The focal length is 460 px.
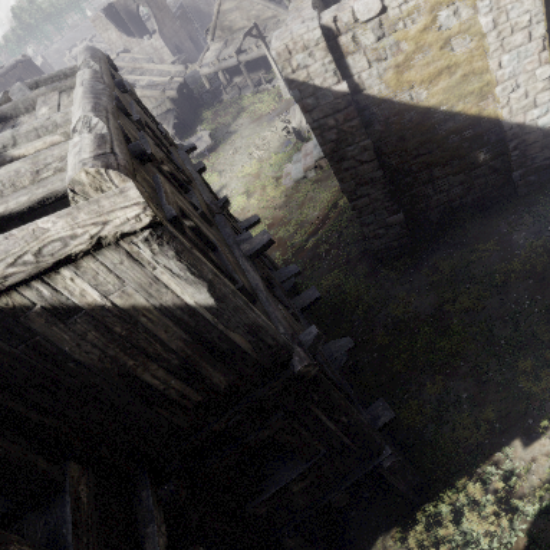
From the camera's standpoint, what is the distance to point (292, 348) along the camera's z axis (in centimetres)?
559

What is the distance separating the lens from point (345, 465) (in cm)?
694

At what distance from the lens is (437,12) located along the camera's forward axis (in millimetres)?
10517

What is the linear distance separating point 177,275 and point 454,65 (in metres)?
9.99

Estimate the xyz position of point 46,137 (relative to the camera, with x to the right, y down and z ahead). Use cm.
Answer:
(-344, -209, 780)

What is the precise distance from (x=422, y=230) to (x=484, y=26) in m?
6.08

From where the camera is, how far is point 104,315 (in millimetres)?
4636

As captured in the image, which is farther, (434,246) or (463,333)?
(434,246)

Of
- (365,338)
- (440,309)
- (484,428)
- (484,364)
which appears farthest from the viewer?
(365,338)

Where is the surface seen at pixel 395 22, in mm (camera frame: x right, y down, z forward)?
(2878, -5871, 10811)

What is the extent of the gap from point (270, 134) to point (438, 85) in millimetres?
18809

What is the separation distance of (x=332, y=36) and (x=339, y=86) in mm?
1100

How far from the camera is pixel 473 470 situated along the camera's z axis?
27.1 ft

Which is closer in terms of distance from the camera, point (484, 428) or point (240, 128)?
point (484, 428)

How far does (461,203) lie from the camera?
13.8 metres

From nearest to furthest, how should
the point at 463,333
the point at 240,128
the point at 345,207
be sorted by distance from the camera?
the point at 463,333, the point at 345,207, the point at 240,128

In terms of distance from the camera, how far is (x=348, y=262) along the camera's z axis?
16.9 m

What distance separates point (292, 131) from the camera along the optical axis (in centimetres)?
2651

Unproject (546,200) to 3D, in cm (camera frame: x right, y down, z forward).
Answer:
(775, -213, 1229)

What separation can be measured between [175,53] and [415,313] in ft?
168

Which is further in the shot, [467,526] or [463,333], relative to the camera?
[463,333]

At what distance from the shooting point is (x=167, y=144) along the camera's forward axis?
1082cm

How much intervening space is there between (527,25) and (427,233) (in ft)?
20.8
